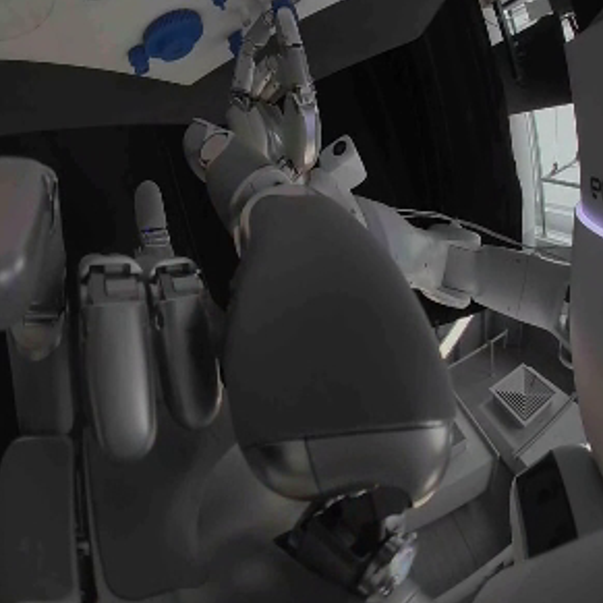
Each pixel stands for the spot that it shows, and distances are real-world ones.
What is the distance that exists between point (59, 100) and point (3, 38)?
0.467ft

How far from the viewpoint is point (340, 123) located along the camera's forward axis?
1.237 metres

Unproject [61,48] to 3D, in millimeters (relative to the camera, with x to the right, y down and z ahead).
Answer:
(-184, -157, 121)

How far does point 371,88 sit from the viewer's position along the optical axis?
121.3 cm

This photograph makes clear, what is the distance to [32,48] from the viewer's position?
0.325ft

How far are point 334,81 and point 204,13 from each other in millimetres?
1202

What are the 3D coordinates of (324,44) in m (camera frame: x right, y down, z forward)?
(0.062, -0.362, 0.416)

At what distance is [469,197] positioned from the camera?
1.367 metres

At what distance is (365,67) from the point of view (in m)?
1.170

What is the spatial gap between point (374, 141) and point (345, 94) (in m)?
0.239

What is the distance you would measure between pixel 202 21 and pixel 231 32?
6.8 cm

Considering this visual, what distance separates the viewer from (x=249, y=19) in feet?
0.702

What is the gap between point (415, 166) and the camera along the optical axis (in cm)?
134.3

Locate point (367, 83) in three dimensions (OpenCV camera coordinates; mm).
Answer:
(377, -832, 1206)

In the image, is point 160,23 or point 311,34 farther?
point 311,34

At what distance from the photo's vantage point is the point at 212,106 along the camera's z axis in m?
0.513

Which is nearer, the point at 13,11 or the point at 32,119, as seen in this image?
the point at 13,11

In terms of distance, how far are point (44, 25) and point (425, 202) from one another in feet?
5.129

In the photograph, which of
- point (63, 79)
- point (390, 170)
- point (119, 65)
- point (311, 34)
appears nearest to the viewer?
point (63, 79)

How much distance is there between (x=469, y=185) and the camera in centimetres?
134.5

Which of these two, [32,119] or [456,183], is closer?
[32,119]

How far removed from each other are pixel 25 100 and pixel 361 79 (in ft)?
4.608

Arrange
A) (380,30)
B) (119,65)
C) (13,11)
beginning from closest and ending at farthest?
(13,11) → (119,65) → (380,30)
